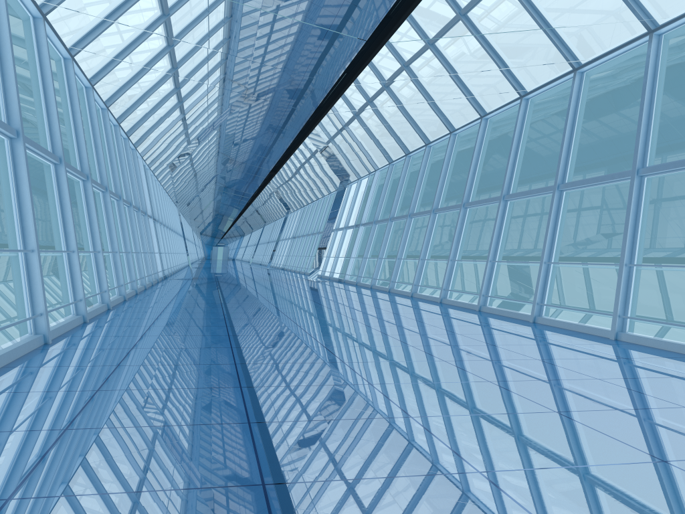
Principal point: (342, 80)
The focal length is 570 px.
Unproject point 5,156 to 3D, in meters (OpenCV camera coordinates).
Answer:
(-13.98, 3.17, 23.47)

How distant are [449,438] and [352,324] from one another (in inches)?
217

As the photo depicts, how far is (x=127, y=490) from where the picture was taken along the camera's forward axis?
2.36m

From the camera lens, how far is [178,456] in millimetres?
2767

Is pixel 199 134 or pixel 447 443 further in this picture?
pixel 199 134

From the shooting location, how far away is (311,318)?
9.10 meters

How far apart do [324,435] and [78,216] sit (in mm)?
18601

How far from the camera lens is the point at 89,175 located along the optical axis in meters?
10.2

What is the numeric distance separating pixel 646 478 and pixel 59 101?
26438 millimetres

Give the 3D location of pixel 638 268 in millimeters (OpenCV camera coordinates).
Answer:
(20709, 13119, 39623)

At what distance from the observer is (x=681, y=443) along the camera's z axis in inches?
124

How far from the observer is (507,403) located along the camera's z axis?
13.0 ft

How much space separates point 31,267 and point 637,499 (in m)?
6.00

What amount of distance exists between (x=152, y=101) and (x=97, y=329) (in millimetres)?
6311

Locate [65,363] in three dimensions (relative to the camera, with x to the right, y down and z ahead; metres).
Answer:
(-2.44, 2.50, 5.00)

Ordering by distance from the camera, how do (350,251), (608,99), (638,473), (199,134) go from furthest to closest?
(608,99) → (350,251) → (199,134) → (638,473)

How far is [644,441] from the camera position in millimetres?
3179

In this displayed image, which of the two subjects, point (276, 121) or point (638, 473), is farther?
point (276, 121)

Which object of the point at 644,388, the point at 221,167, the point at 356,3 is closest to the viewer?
the point at 644,388

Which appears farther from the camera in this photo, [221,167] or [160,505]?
[221,167]

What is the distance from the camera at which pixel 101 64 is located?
10.8 metres

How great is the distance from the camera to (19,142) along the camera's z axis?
6514 mm

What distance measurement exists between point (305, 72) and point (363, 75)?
35.9 inches
